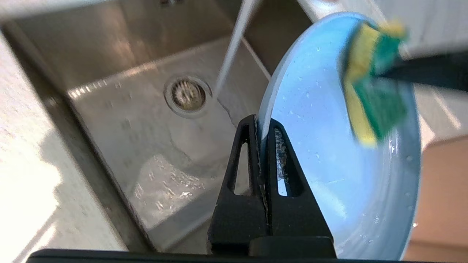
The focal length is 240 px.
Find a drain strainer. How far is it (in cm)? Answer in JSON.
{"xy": [187, 92], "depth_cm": 56.2}
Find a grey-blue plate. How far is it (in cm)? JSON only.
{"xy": [363, 179], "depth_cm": 19.6}
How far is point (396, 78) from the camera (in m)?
0.19
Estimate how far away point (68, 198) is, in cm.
25.9
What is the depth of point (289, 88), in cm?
14.9
